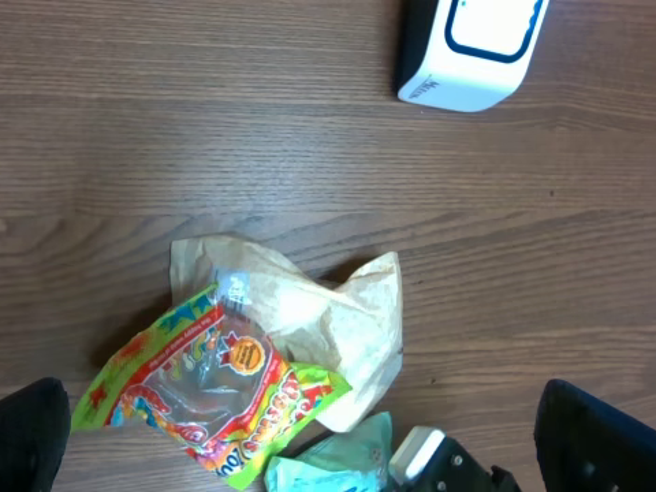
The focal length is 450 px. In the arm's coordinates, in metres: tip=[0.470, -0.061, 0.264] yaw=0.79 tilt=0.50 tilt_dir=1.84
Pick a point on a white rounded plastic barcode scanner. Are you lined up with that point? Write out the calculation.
White rounded plastic barcode scanner: at (468, 36)
Going straight down, the gripper lands at: (212, 286)
Gap right in the picture ≈ 0.184 m
Gap up in the picture ≈ 0.185 m
Picture right, in the arm's axes = (cos(yaw), sin(yaw)) = (cos(0.79), sin(0.79)) = (0.704, 0.710)
Picture up, in the arm's axes = (-sin(yaw), cos(yaw)) = (-0.710, 0.704)
Move = gap right * picture right + gap up * picture up = 0.184 * (0.704, 0.710) + 0.185 * (-0.710, 0.704) = (-0.002, 0.261) m
Goal = tip + move = (0.470, -0.061) + (-0.002, 0.261) = (0.468, 0.200) m
Length of the move = sqrt((-0.002)^2 + 0.261^2) = 0.261 m
Lined up (within 0.02 m)? 0.261 >= 0.02, so no
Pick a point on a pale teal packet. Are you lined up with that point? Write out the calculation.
Pale teal packet: at (340, 465)
Going straight down, the gripper lands at: (212, 286)
Gap right in the picture ≈ 0.107 m
Gap up in the picture ≈ -0.155 m
Picture right, in the arm's axes = (cos(yaw), sin(yaw)) = (cos(0.79), sin(0.79)) = (0.704, 0.710)
Picture up, in the arm's axes = (-sin(yaw), cos(yaw)) = (-0.710, 0.704)
Move = gap right * picture right + gap up * picture up = 0.107 * (0.704, 0.710) + (-0.155) * (-0.710, 0.704) = (0.185, -0.033) m
Goal = tip + move = (0.470, -0.061) + (0.185, -0.033) = (0.655, -0.094) m
Length of the move = sqrt(0.185^2 + (-0.033)^2) = 0.188 m
Lined up (within 0.02 m)? 0.188 >= 0.02, so no
